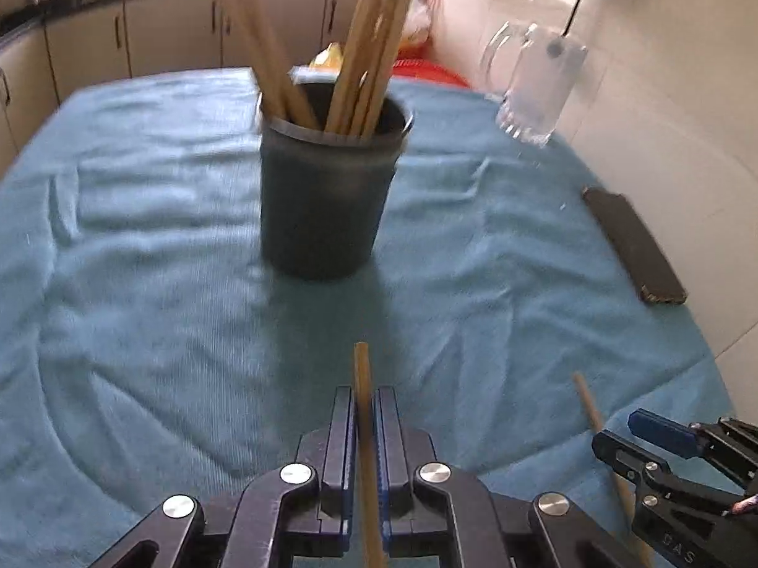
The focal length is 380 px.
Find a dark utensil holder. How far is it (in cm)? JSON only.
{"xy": [325, 184], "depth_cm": 17.6}
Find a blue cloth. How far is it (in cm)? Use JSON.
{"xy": [115, 355], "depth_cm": 17.8}
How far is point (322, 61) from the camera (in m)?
0.696
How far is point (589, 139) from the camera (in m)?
0.537
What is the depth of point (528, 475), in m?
0.180
